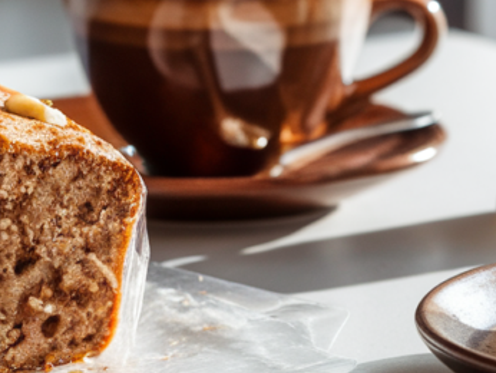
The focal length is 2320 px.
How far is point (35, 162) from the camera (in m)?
0.657
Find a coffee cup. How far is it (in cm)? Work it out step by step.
Pixel: (231, 42)
Opposite edges: (76, 46), (446, 30)
Span in the image = √((446 - 76)² + (46 - 30)²) = 370 px
True span ≈ 12.6 cm
Depth = focal length · true span / span in the image = 2320 · 12.6 / 370 = 79.0 cm
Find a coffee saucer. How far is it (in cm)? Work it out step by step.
Pixel: (280, 187)
Opposite edges: (58, 106), (436, 151)
Span in the image = √((436 - 58)² + (151 - 106)²) = 381 px
True span ≈ 12.7 cm
Depth = focal length · true span / span in the image = 2320 · 12.7 / 381 = 77.3 cm
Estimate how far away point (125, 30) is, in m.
0.779
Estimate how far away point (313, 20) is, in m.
0.776
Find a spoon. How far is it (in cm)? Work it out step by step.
Pixel: (346, 139)
Opposite edges: (260, 174), (435, 115)
Span in the image = √((435 - 260)² + (174 - 115)²) = 185 px
True span ≈ 6.6 cm
Depth = focal length · true span / span in the image = 2320 · 6.6 / 185 = 82.8 cm
